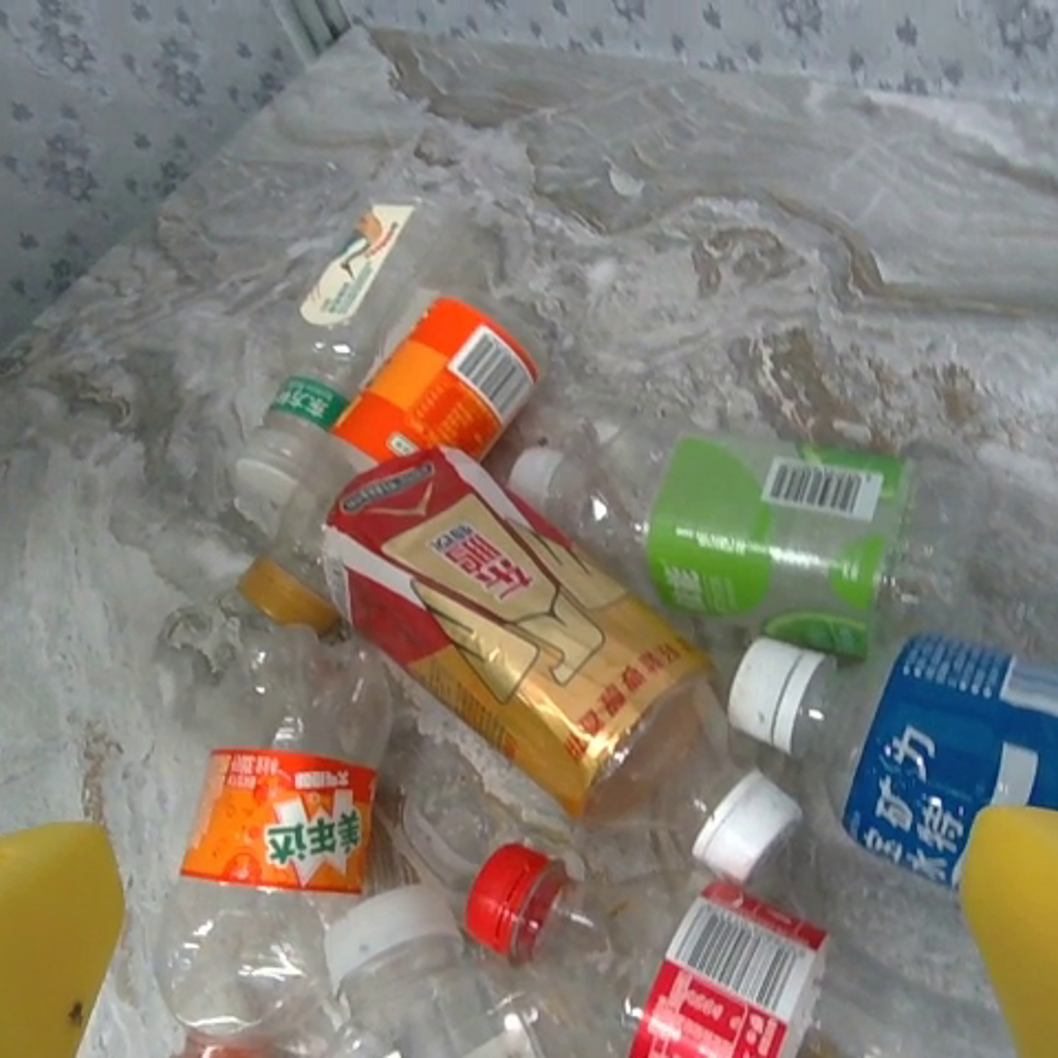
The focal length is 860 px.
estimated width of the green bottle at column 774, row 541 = 2.4 inches.
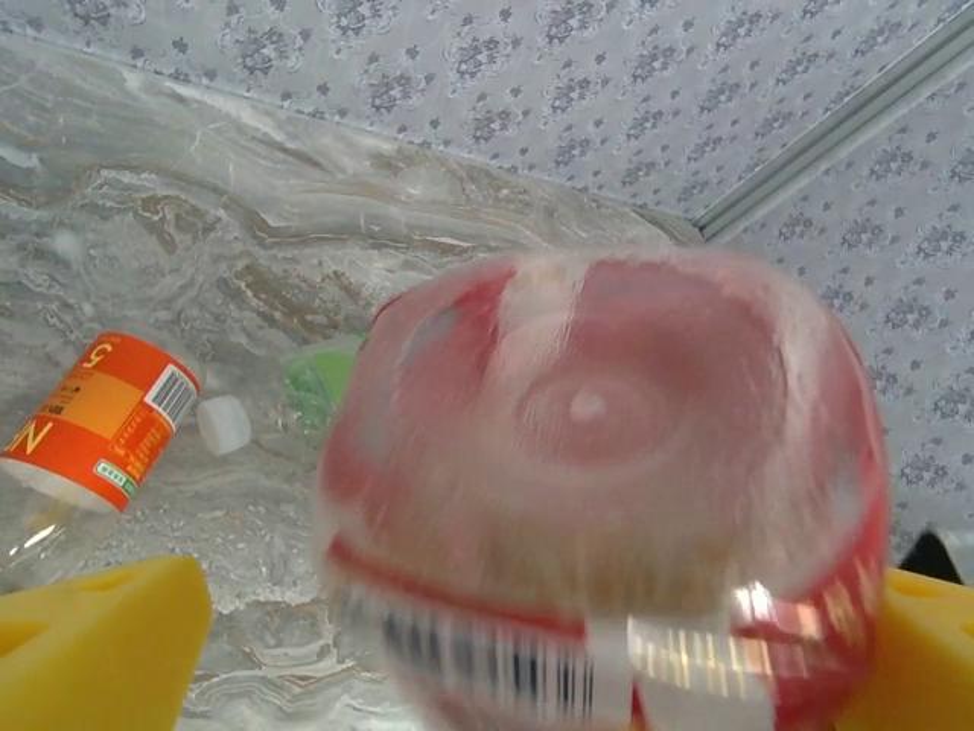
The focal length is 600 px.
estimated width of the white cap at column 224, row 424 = 1.0 inches.
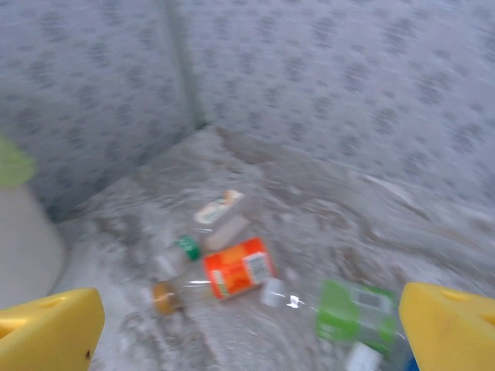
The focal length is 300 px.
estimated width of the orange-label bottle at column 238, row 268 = 2.2 inches.
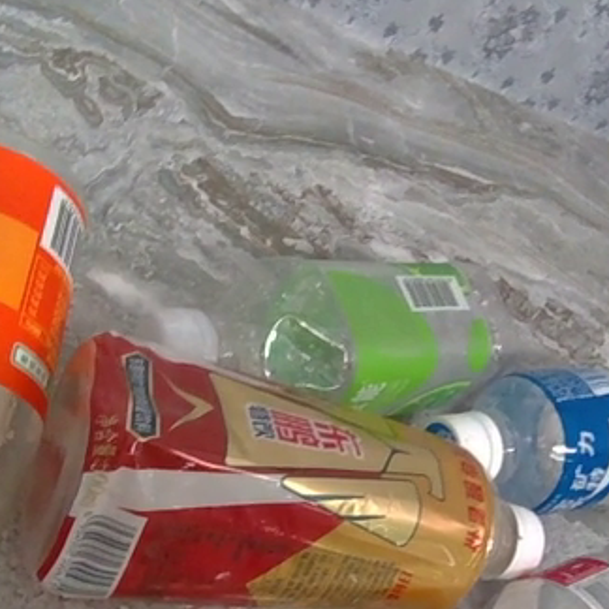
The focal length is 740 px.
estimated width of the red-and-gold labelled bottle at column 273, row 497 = 2.6 inches.
